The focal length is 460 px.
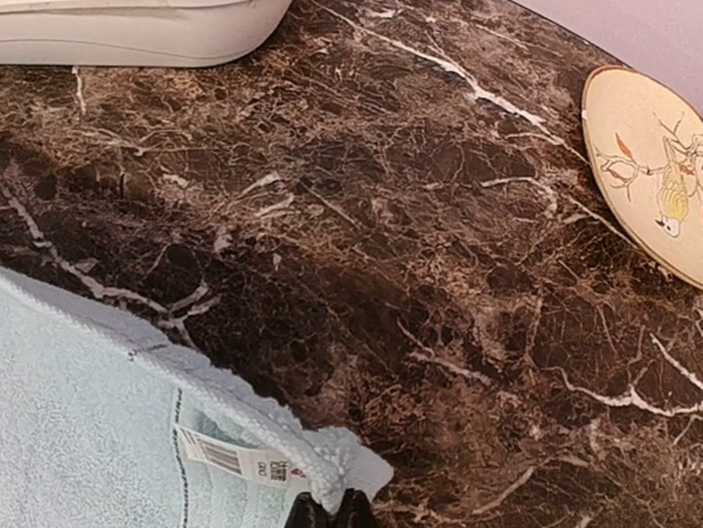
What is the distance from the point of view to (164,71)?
26.5cm

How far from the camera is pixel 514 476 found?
8.47 inches

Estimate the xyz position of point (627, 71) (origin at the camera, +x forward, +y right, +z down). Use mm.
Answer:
(321, 237, -164)

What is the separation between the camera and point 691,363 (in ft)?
0.861

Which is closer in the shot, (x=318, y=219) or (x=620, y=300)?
(x=318, y=219)

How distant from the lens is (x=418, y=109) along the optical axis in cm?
28.9

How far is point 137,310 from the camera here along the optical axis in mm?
211

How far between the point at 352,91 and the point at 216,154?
9.8 cm

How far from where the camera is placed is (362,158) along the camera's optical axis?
266 mm

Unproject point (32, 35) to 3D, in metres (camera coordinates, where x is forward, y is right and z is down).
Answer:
(0.210, -0.193, -0.143)

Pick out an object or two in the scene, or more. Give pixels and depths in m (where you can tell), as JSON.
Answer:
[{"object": "white label", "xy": [226, 456]}, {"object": "round tan patterned plate", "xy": [664, 177], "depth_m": 0.304}]

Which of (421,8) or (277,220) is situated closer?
(277,220)

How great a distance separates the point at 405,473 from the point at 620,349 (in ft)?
0.525

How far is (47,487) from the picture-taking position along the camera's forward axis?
6.69 inches

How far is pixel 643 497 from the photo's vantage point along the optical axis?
222mm

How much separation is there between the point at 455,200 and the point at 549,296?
0.265 ft

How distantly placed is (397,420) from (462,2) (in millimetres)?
339

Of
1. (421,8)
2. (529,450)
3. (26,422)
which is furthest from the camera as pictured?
(421,8)
